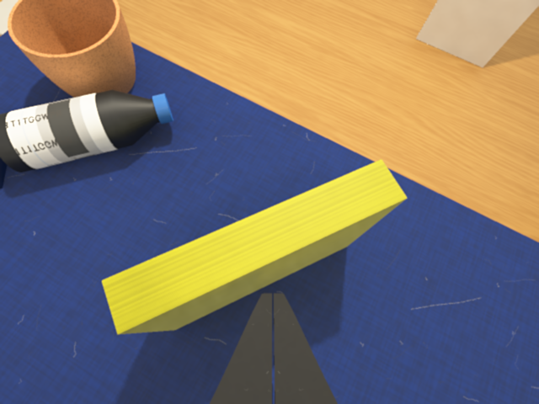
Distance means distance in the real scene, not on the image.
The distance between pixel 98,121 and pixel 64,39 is 14.9 cm.
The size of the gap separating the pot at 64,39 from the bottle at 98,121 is 1.2 cm.
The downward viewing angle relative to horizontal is 69°.
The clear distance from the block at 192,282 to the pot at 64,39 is 23.0 cm.
